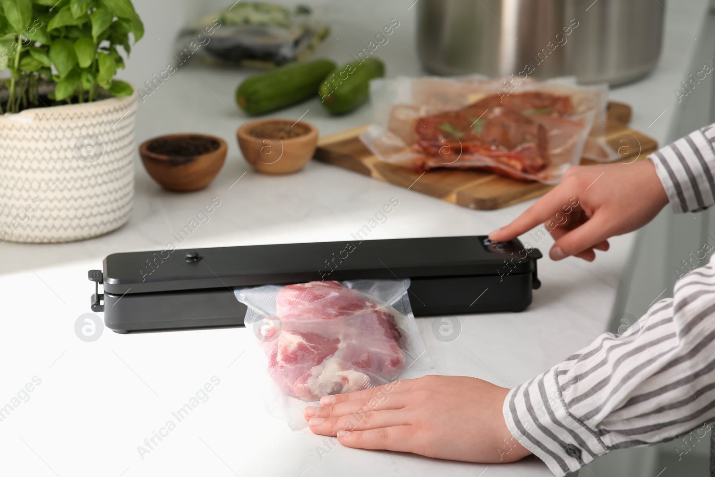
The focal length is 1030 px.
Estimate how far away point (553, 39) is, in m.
1.328
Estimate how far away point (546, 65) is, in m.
1.351
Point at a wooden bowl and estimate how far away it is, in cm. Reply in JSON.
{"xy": [183, 164], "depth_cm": 109.8}
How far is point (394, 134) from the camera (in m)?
1.198
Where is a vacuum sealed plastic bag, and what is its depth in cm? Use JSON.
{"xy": [487, 126], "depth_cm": 114.9}
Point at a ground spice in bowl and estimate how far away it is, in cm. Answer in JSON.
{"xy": [183, 146], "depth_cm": 113.1}
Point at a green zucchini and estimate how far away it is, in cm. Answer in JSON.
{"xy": [282, 86], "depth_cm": 133.5}
